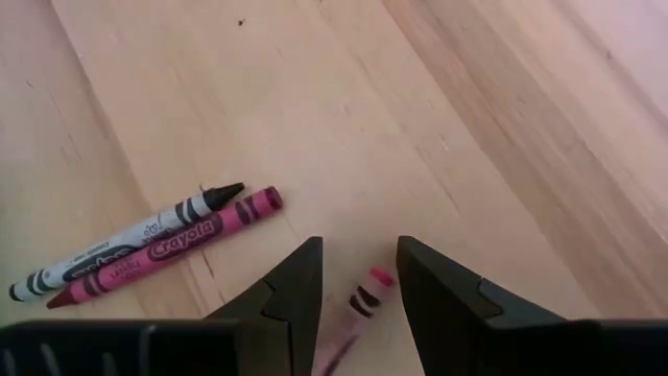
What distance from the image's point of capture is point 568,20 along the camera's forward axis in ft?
0.374

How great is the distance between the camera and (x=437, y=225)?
110mm

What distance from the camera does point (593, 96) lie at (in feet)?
0.359

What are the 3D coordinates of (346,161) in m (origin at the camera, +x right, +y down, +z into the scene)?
(0.005, -0.010, 0.117)

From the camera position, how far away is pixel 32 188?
0.432 feet

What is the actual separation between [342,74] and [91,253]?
0.357 feet

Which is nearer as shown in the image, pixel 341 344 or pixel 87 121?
pixel 341 344

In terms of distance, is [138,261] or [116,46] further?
[116,46]

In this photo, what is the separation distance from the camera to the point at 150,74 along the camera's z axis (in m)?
0.132

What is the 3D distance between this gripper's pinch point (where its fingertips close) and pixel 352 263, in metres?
0.007

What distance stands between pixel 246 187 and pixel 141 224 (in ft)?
0.126

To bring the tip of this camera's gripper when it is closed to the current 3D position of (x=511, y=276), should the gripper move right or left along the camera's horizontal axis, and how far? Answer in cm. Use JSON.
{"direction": "right", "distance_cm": 4.6}

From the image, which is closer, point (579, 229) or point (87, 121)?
point (579, 229)

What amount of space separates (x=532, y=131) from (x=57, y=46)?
0.613 ft

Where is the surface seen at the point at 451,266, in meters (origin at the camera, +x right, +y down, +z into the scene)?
(0.029, 0.019, 0.082)

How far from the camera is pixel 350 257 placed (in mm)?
112

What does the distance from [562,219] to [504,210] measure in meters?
0.017

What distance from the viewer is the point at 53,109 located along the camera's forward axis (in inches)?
5.34

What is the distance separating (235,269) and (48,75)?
0.375ft

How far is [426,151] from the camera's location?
0.114 m

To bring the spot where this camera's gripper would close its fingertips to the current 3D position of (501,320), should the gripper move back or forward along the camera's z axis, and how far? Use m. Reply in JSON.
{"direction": "back", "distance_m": 0.052}

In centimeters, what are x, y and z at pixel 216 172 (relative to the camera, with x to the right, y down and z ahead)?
(-4.1, -0.6, 12.3)

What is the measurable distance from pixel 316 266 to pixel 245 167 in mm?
53

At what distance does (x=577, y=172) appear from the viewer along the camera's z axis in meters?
0.107

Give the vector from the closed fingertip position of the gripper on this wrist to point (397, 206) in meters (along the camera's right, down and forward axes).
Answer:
(0.011, -0.013, 0.003)
